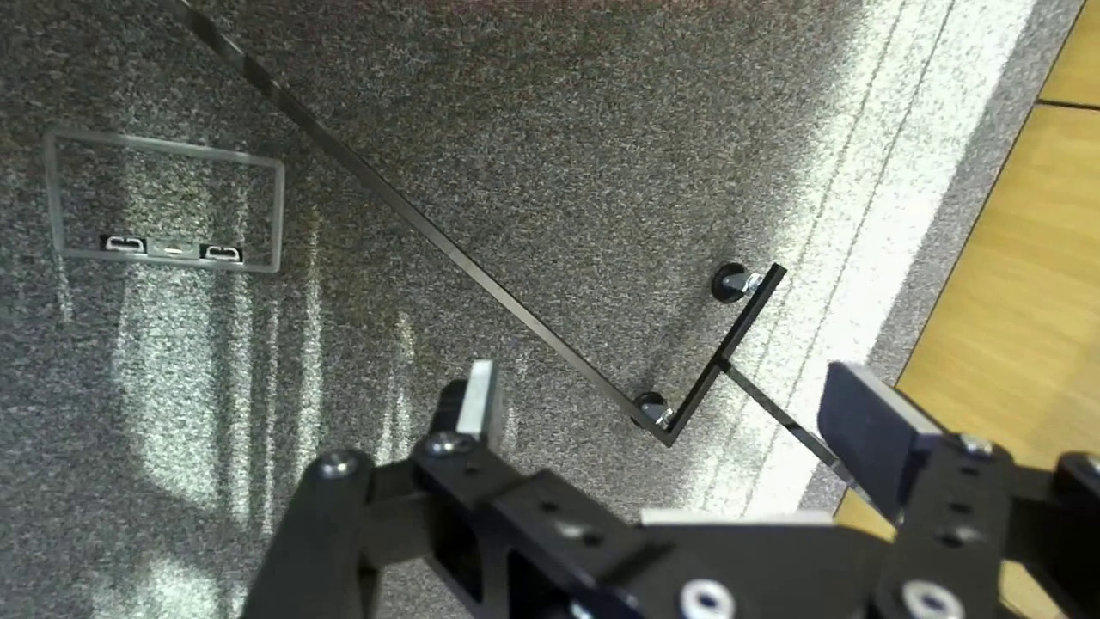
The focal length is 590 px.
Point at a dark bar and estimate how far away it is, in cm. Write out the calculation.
Pixel: (777, 272)
Opposite edges: (665, 443), (780, 266)
Span in pixels = √((780 - 665)² + (443 - 266)²) = 211 px
Actual span ≈ 48.3 cm
Depth = focal length · actual span / span in pixels = 590 · 48.3 / 211 = 135.1 cm
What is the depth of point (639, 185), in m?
1.26
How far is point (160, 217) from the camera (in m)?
1.01
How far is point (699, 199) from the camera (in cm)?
132.5
